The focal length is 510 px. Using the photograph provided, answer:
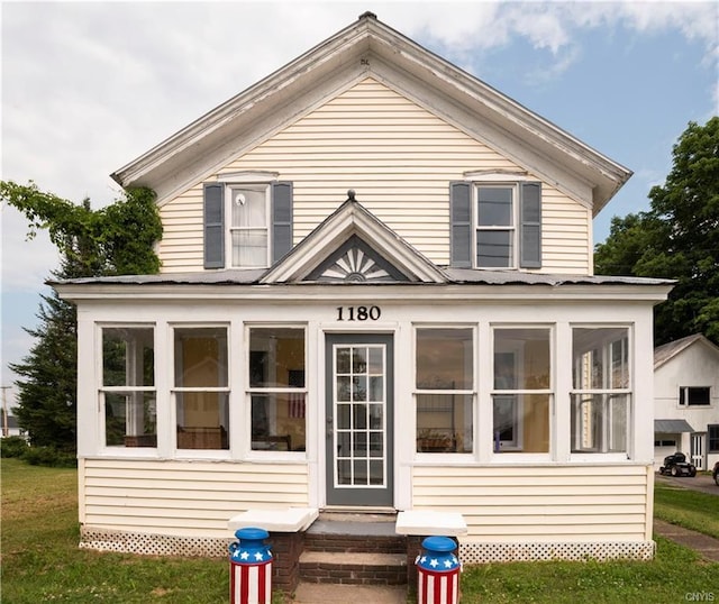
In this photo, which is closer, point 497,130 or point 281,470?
point 281,470

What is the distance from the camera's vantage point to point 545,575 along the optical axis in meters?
6.38

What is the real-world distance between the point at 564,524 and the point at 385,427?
273 cm

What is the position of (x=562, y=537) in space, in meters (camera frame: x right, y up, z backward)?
(2.74, -3.19, -6.96)

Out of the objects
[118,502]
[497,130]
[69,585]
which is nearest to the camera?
[69,585]

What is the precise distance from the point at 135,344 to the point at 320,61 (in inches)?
230

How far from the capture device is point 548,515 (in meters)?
6.98

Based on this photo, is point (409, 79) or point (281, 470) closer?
point (281, 470)

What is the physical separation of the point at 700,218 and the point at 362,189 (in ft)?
82.0

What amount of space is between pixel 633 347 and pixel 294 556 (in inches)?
207

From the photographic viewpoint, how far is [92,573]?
6469mm

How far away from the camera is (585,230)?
9461 millimetres

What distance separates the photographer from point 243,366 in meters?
7.34

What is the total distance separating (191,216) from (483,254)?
5.47 m

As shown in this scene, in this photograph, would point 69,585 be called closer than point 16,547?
Yes

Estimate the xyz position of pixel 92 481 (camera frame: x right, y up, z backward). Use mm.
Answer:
(-3846, -2583, -7418)

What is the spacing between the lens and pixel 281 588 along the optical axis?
5.84 metres

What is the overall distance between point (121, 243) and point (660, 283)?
29.0 feet

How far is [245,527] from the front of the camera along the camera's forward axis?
5.99 meters

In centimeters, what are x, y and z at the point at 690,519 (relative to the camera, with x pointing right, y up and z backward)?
(641, -421, -997)

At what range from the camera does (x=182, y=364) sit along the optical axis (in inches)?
320

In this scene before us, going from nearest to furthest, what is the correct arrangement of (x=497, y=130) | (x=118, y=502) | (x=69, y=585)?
1. (x=69, y=585)
2. (x=118, y=502)
3. (x=497, y=130)

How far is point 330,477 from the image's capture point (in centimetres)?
725
